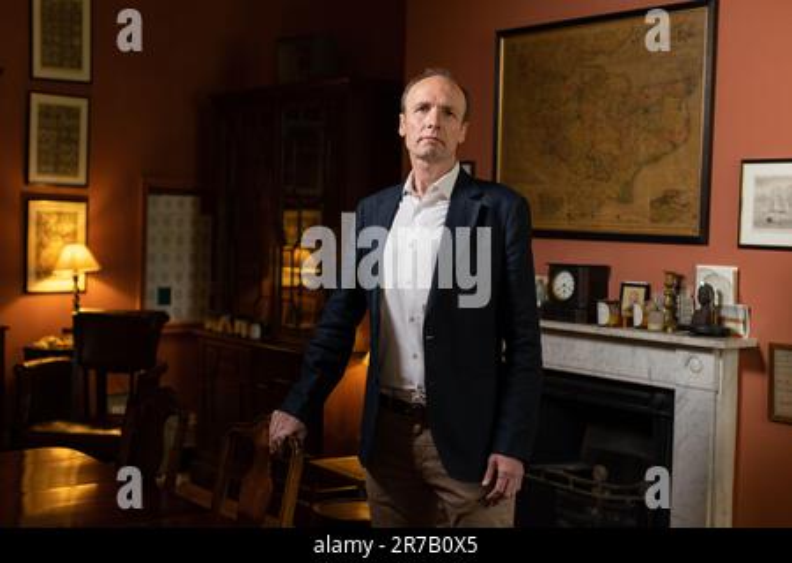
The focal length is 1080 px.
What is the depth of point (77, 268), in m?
5.69
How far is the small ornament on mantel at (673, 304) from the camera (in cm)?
403.9
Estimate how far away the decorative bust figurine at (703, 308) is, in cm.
385.5
